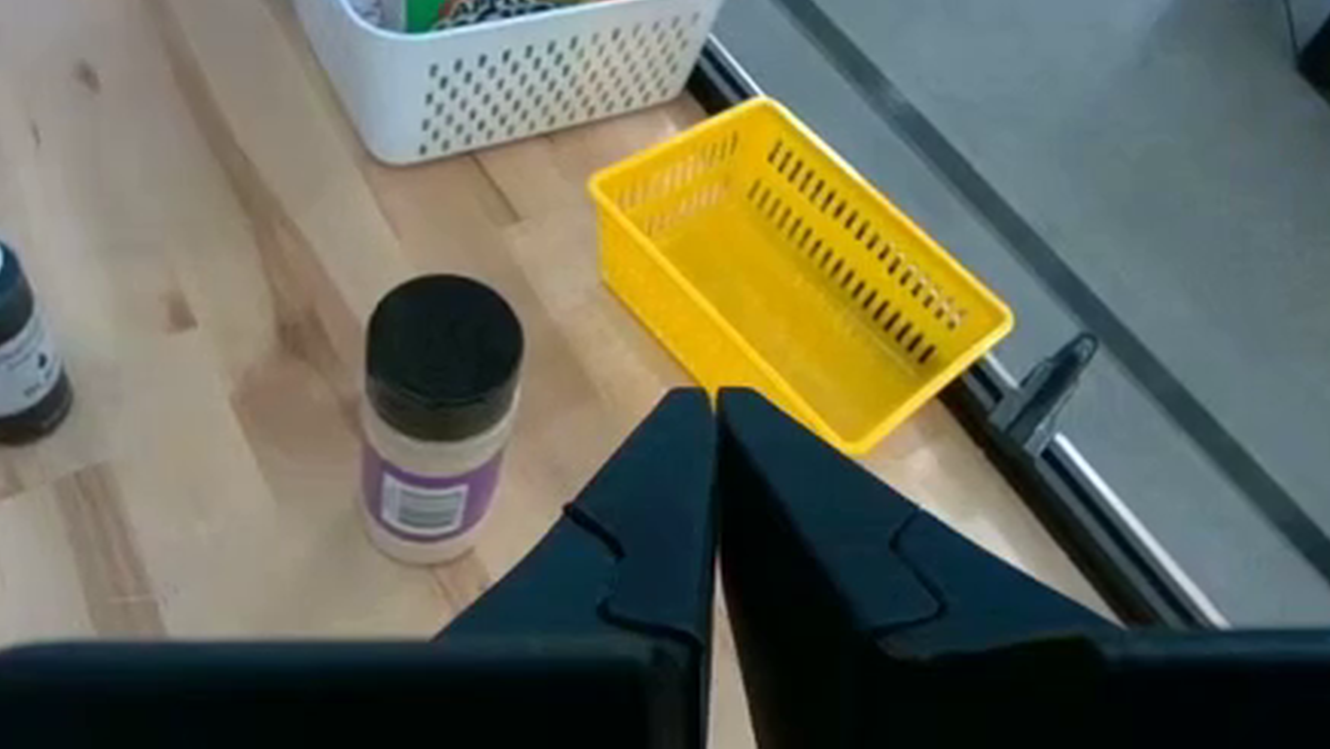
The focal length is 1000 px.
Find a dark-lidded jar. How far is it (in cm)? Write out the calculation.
Position in the image: (445, 333)
Endpoints: (362, 415), (508, 422)
Apparent span = √((508 − 362)² + (422 − 415)²) = 146 px
Actual span ≈ 4.3 cm
Depth = focal length × actual span ÷ apparent span = 1000 × 4.3 ÷ 146 = 29.5 cm
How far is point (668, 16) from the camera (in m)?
0.455
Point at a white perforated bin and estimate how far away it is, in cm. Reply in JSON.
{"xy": [467, 89], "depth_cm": 42.5}
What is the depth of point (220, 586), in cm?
33.0
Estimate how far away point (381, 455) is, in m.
0.302
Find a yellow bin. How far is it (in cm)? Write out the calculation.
Position in the image: (811, 305)
Endpoints: (641, 153), (919, 403)
Apparent span = √((919 − 641)² + (403 − 153)²) = 374 px
Actual span ≈ 16.2 cm
Depth = focal length × actual span ÷ apparent span = 1000 × 16.2 ÷ 374 = 43.3 cm
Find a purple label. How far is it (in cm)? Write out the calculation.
Position in the image: (424, 506)
Endpoints: (364, 492), (492, 498)
Apparent span = √((492 − 364)² + (498 − 492)²) = 128 px
Actual span ≈ 4.1 cm
Depth = focal length × actual span ÷ apparent span = 1000 × 4.1 ÷ 128 = 32.0 cm
